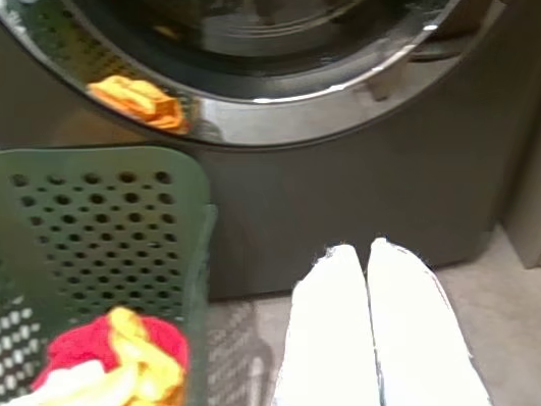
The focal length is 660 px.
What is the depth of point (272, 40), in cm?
66.3
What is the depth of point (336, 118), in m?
0.733
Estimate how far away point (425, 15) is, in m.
0.667
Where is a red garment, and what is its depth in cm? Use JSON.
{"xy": [78, 346], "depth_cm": 80.6}
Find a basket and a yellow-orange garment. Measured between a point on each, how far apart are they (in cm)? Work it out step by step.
Basket: at (56, 234), depth: about 79.3 cm
Yellow-orange garment: at (124, 93), depth: about 66.6 cm
Gap in the image plane: about 17.7 cm
Depth gap = 79.3 - 66.6 = 12.7 cm
Total distance = sqrt(gap in the image plane^2 + depth gap^2) = sqrt(17.7^2 + 12.7^2) = 21.8 cm
